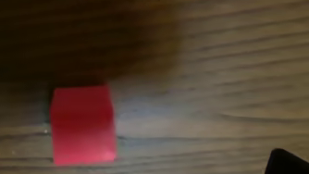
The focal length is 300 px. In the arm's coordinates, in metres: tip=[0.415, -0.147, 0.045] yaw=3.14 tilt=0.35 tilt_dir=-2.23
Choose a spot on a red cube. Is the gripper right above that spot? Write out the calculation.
Red cube: at (83, 125)
Spot straight below the gripper: (112, 130)
Offset right in the image: about -0.012 m
Offset up in the image: about 0.003 m
Image right, in the arm's axes = (cos(yaw), sin(yaw)) = (cos(3.14), sin(3.14)) = (-1.000, 0.002)
Image up, in the arm's axes = (-sin(yaw), cos(yaw)) = (-0.002, -1.000)
Move = offset right * image right + offset up * image up = -0.012 * (-1.000, 0.002) + 0.003 * (-0.002, -1.000) = (0.012, -0.003) m
Goal = tip + move = (0.415, -0.147) + (0.012, -0.003) = (0.427, -0.150) m
Length of the move = sqrt(0.012^2 + (-0.003)^2) = 0.012 m
Lined up (within 0.02 m)? 0.012 < 0.02, so yes
